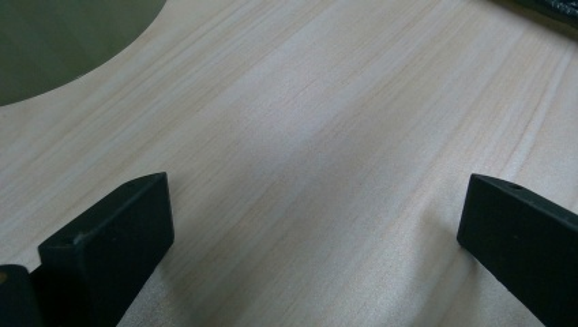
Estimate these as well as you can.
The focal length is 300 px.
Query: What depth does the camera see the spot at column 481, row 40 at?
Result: 5.4in
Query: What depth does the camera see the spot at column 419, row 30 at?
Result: 5.5in
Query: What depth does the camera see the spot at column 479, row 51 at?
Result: 5.3in
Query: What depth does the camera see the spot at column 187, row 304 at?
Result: 3.4in
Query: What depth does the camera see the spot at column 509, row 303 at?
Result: 3.5in
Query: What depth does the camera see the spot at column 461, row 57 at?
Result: 5.2in
